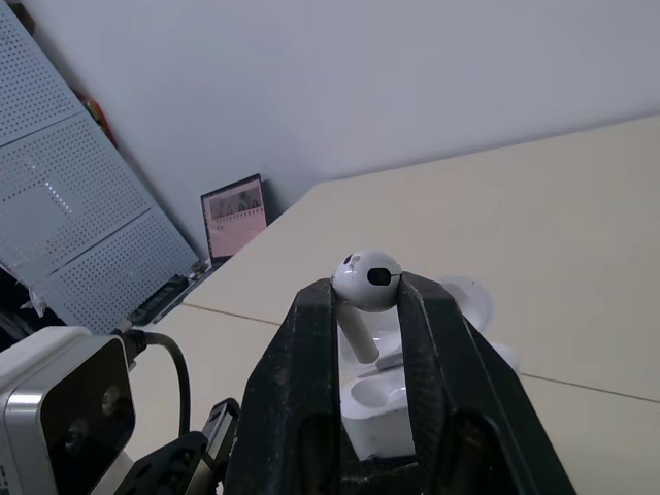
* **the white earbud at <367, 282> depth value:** 9.3 centimeters
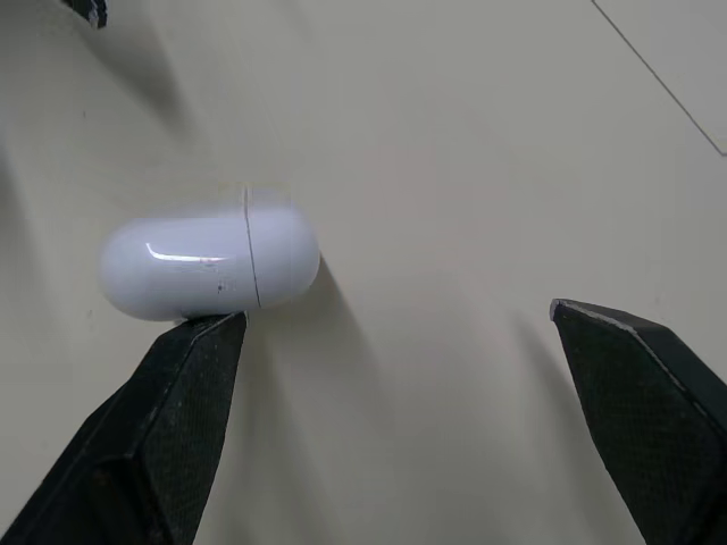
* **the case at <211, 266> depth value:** 8.6 centimeters
